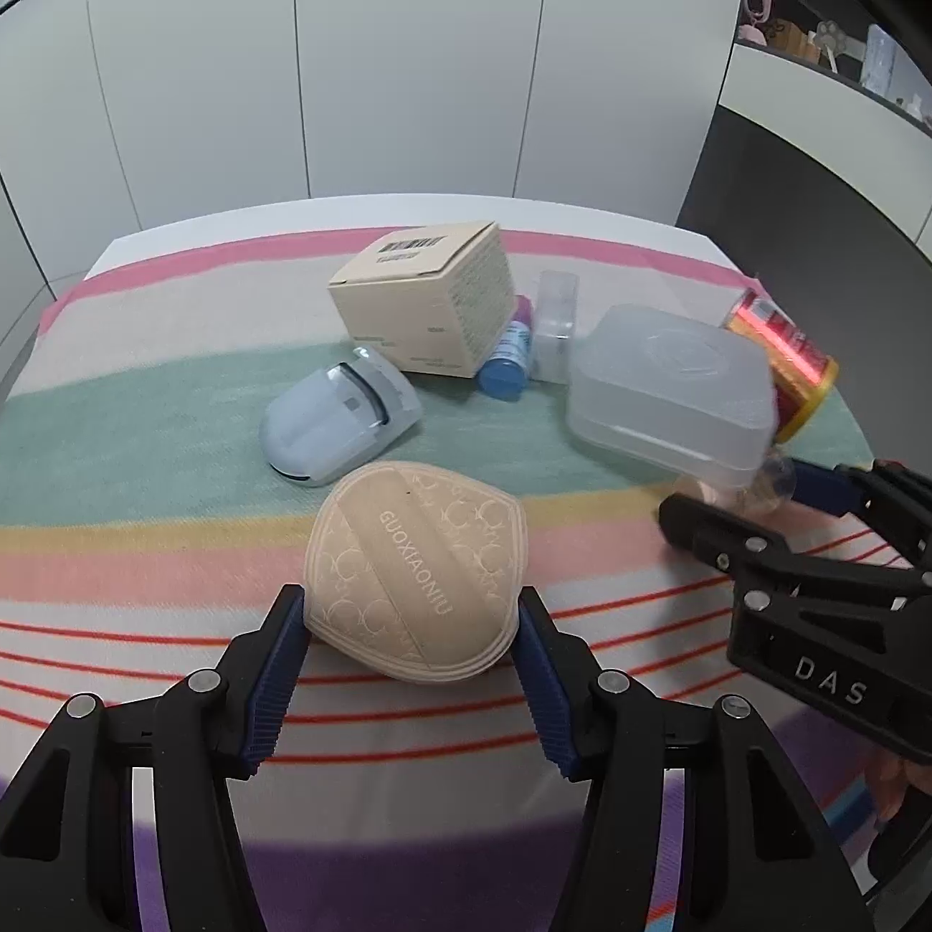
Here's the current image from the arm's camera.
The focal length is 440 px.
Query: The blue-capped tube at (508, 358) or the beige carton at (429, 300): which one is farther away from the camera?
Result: blue-capped tube
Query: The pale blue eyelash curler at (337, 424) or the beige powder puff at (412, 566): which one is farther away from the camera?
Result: pale blue eyelash curler
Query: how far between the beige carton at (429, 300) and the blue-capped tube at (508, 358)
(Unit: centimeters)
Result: 4.3
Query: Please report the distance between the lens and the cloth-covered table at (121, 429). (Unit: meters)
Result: 0.162
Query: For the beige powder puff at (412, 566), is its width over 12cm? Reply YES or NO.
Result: NO.
